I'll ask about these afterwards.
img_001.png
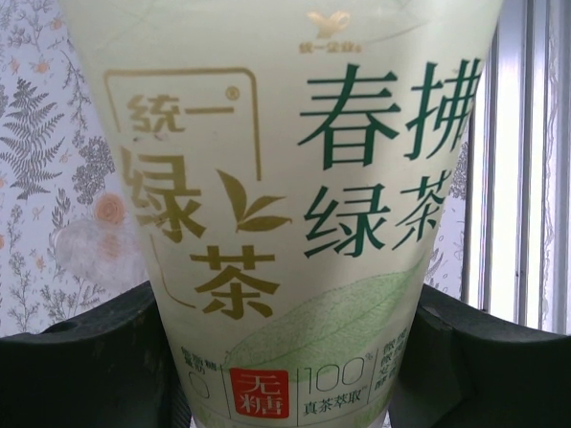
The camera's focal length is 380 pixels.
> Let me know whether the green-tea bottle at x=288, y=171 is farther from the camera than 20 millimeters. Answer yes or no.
yes
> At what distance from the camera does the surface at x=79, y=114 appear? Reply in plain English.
Approximately 449 millimeters.
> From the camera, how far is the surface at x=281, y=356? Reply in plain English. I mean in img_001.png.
It's 69 millimeters away.
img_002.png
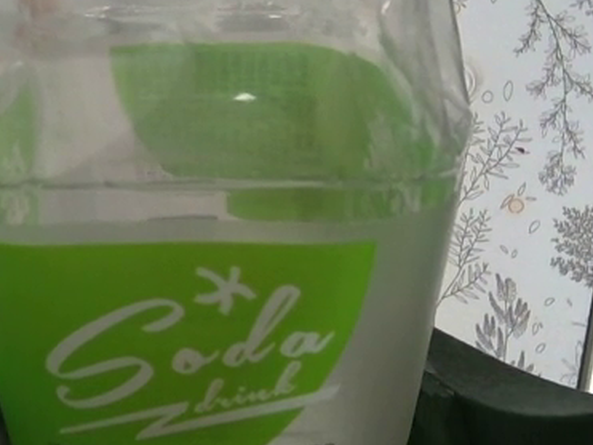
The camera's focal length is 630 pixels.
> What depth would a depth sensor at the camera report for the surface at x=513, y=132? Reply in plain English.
Maybe 365 millimeters.
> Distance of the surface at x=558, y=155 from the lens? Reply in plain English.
It's about 362 millimeters away.
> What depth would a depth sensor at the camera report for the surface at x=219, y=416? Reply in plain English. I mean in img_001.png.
Estimated at 83 millimeters.
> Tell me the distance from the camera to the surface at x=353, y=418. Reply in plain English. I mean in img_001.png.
Approximately 86 millimeters.
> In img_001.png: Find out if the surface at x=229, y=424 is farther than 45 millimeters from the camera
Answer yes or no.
yes
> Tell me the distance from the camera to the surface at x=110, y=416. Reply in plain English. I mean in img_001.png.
I'd say 65 millimeters.
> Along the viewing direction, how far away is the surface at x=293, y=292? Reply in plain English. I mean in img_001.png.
Close to 63 millimeters.
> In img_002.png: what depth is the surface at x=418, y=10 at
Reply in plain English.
Depth: 381 millimeters.
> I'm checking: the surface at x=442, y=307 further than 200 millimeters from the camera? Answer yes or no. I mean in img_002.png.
yes
